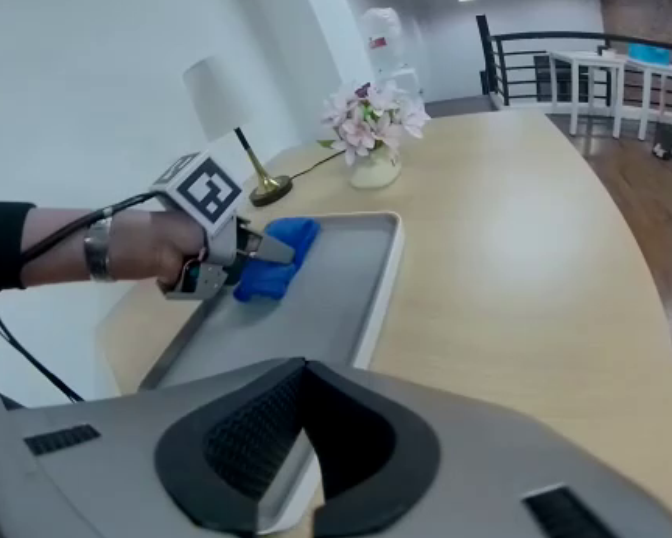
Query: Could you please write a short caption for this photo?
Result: A hand-held gripper holds a blue cloth over a grey tray on a wooden table.
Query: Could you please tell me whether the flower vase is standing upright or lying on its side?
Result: Standing upright.
Query: For this image, determine the depth of the cloth @ x=266, y=280. Answer in mm.
Result: 300 millimeters
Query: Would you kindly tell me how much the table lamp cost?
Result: I'm afraid the lamp's price can't be told from this photo.
